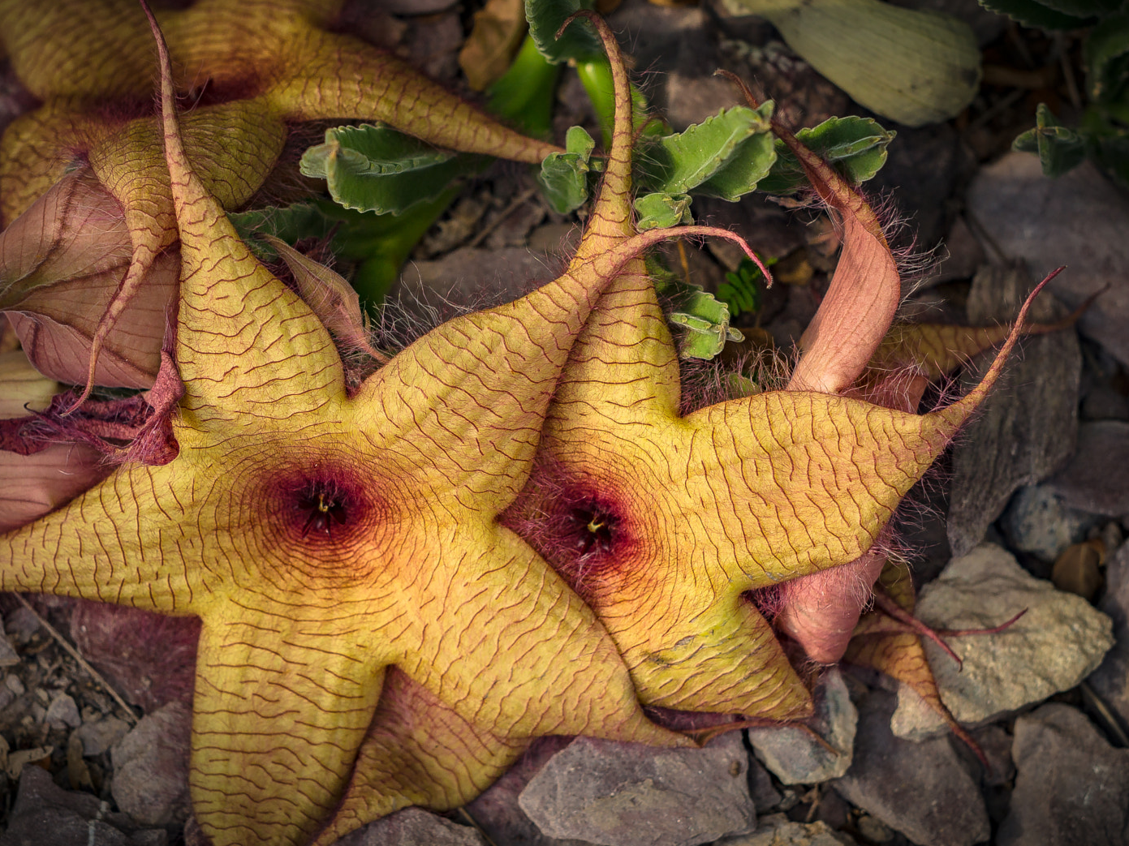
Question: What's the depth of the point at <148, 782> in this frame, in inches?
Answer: 12.8

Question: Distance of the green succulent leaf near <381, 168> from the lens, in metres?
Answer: 0.301

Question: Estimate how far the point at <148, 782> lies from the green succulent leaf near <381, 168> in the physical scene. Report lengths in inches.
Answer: 6.0

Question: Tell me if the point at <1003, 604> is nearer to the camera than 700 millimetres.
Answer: yes

